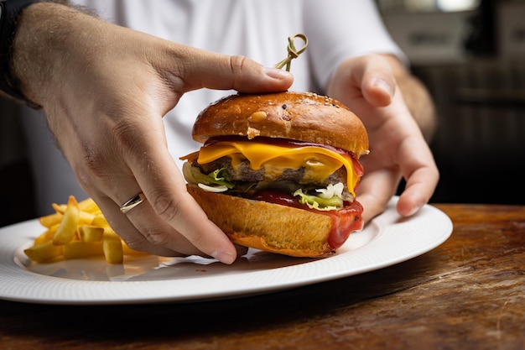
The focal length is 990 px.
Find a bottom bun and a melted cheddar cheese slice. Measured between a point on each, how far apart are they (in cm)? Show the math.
Bottom bun: at (267, 225), depth ≈ 59.4 cm
Melted cheddar cheese slice: at (283, 159), depth ≈ 59.1 cm
Difference across the image ≈ 4.0 cm
Depth difference = 59.4 − 59.1 = 0.3 cm
Straight-line distance = √(difference across the image² + depth difference²) = √(4.0² + 0.3²) = 4.0 cm
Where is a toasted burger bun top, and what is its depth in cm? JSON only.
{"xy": [284, 120], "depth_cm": 58.9}
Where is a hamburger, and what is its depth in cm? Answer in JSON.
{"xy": [279, 171], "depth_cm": 59.6}
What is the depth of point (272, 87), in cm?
60.2
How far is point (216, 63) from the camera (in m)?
0.581
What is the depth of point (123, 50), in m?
0.585
